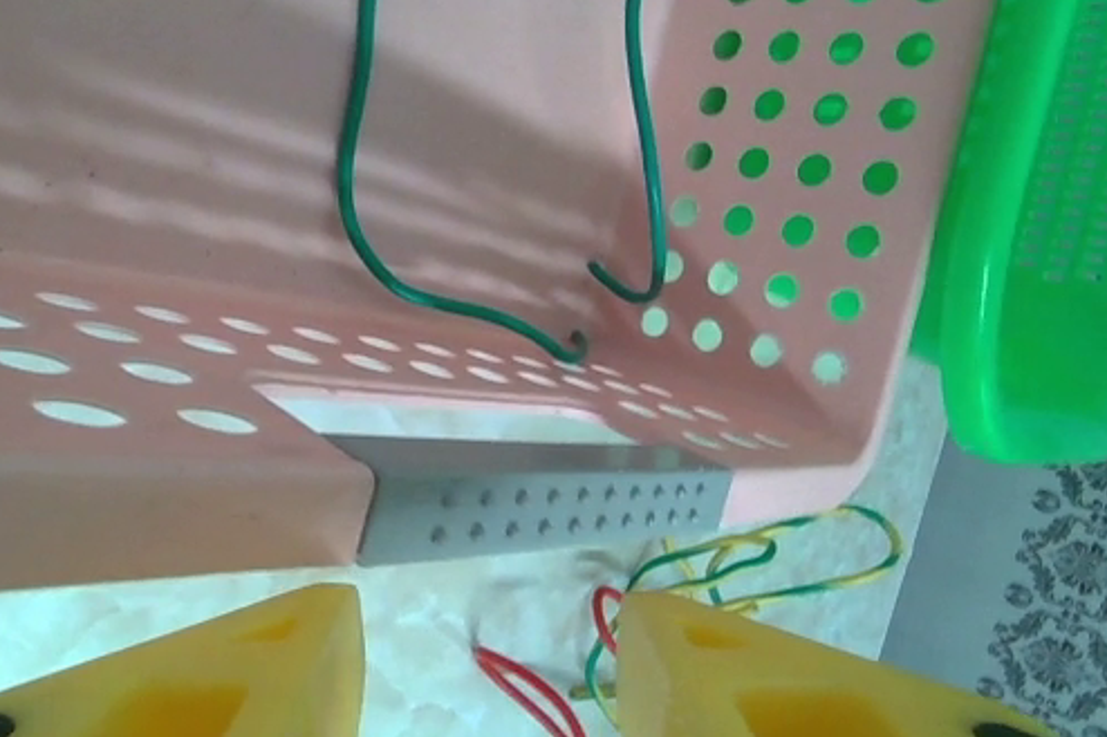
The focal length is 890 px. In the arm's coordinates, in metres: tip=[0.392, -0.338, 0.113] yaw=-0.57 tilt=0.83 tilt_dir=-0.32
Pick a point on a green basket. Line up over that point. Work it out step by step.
Green basket: at (1074, 218)
Where the gripper would land: (419, 588)
Gap right in the image: about 0.386 m
Gap up in the image: about -0.003 m
Image right, in the arm's axes = (cos(yaw), sin(yaw)) = (cos(-0.57), sin(-0.57)) = (0.842, -0.540)
Image up, in the arm's axes = (-sin(yaw), cos(yaw)) = (0.540, 0.842)
Move = gap right * image right + gap up * image up = 0.386 * (0.842, -0.540) + (-0.003) * (0.540, 0.842) = (0.323, -0.211) m
New position = tip + move = (0.392, -0.338) + (0.323, -0.211) = (0.715, -0.549) m
Length of the move = sqrt(0.323^2 + (-0.211)^2) = 0.386 m
Lined up already (within 0.02 m)? 0.386 >= 0.02, so no
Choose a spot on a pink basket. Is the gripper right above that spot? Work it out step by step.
Pink basket: at (68, 32)
Where the gripper would land: (419, 588)
Gap right in the image: about -0.001 m
Gap up in the image: about 0.062 m
Image right, in the arm's axes = (cos(yaw), sin(yaw)) = (cos(-0.57), sin(-0.57)) = (0.842, -0.540)
Image up, in the arm's axes = (-sin(yaw), cos(yaw)) = (0.540, 0.842)
Move = gap right * image right + gap up * image up = -0.001 * (0.842, -0.540) + 0.062 * (0.540, 0.842) = (0.033, 0.053) m
New position = tip + move = (0.392, -0.338) + (0.033, 0.053) = (0.425, -0.285) m
Length of the move = sqrt(0.033^2 + 0.053^2) = 0.062 m
Lined up (within 0.02 m)? 0.062 >= 0.02, so no
